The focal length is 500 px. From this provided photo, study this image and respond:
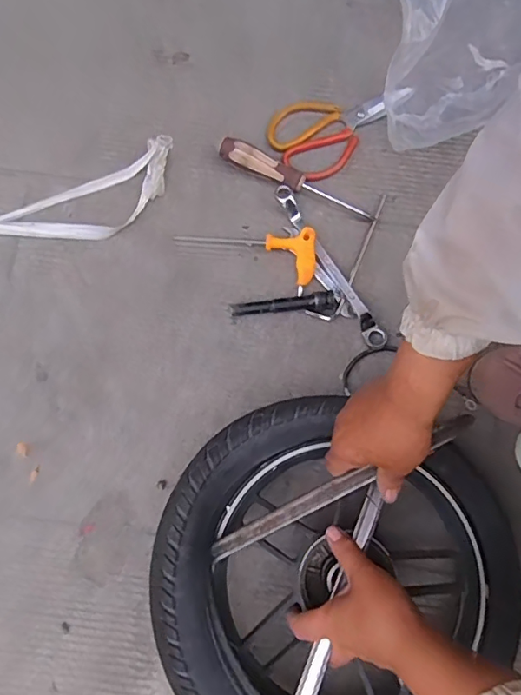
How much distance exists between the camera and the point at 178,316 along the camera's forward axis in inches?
23.41

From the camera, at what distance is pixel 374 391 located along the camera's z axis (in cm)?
39.6

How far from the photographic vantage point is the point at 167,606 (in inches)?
17.10

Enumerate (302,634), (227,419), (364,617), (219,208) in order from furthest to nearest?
(219,208) > (227,419) > (302,634) > (364,617)

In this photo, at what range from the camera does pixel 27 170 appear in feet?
2.064

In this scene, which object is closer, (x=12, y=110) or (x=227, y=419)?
(x=227, y=419)

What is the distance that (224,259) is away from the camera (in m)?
0.610

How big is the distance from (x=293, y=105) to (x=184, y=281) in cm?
27.5

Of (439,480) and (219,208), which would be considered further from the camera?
(219,208)

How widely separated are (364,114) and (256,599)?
599 mm

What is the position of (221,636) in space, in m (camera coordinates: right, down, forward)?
(-0.034, 0.256, 0.443)

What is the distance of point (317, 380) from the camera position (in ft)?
1.911

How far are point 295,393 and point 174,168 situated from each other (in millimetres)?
321

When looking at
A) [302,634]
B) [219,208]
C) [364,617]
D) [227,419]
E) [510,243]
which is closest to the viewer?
[510,243]

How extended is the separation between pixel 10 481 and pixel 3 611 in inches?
5.13

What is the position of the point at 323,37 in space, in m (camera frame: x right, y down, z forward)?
(0.085, -0.417, 0.672)

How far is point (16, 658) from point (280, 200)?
57.9 cm

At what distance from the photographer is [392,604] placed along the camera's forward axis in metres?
0.395

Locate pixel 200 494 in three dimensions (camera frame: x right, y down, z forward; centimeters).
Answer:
(-5.7, 13.8, 46.8)

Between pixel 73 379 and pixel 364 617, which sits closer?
pixel 364 617

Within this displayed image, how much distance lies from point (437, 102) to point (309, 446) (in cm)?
48.1

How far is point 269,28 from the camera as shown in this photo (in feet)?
2.197

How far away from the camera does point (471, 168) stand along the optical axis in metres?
0.293
